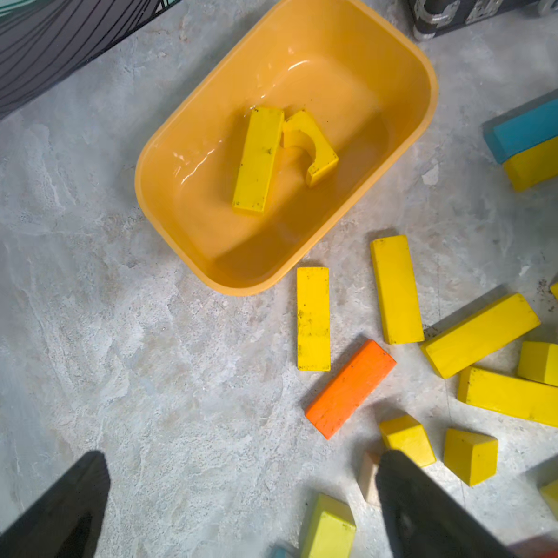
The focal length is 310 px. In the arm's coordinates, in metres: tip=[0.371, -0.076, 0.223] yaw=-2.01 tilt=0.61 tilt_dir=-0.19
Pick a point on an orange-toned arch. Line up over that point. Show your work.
Orange-toned arch: at (310, 145)
Spot straight below the gripper: (280, 366)
Offset right in the picture ≈ 0.033 m
Offset up in the picture ≈ 0.196 m
Picture right, in the arm's axes = (cos(yaw), sin(yaw)) = (cos(-2.01), sin(-2.01)) = (-0.425, -0.905)
Picture up, in the arm's axes = (-sin(yaw), cos(yaw)) = (0.905, -0.425)
Move = offset right × picture right + offset up × picture up = 0.033 × (-0.425, -0.905) + 0.196 × (0.905, -0.425) = (0.163, -0.113) m
New position = tip + move = (0.371, -0.076) + (0.163, -0.113) = (0.534, -0.189) m
Length of the move = √(0.163² + (-0.113)²) = 0.198 m
Lined up before the move (within 0.02 m)? 0.198 ≥ 0.02, so no
